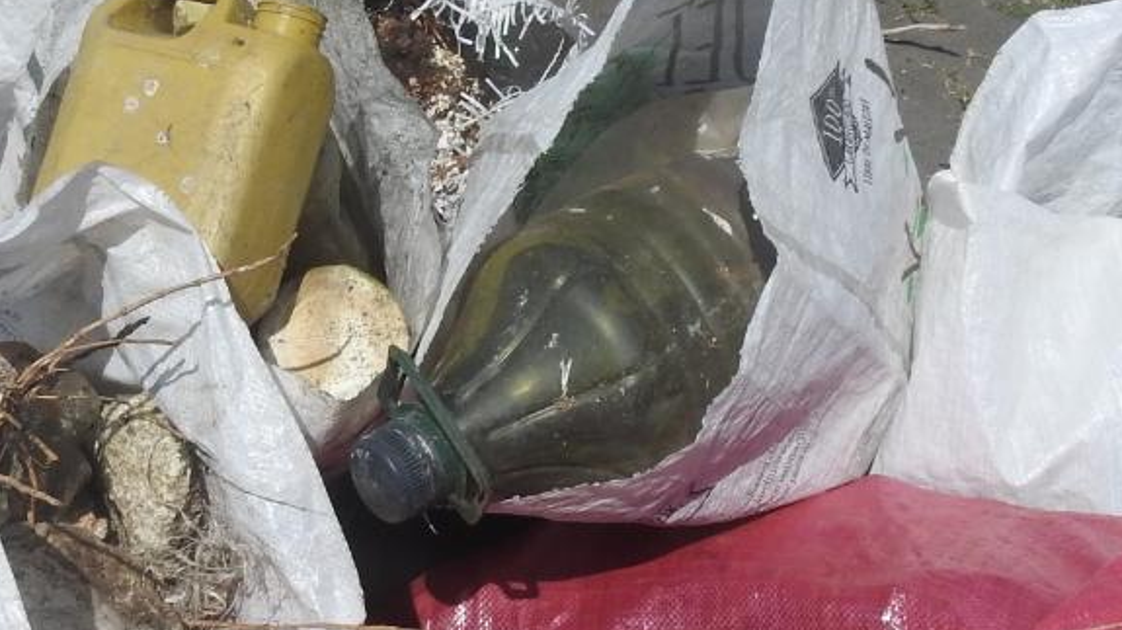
For my lab report, what is the width of the clear plastic bottle at [574, 346] in centimetres? A rough figure will do. Just the number.
17
For my lab report, what is the width of the yellow plastic jerrycan in centimetres? A rough figure will do. Just the number.
19
Give the depth of the yellow plastic jerrycan relative to the camera. (in centimetres) A rough figure will do. Just the number.
130
How far from the camera would you say the clear plastic bottle at [574, 346] is in centimetres? A rough figure will do. Just the number.
128
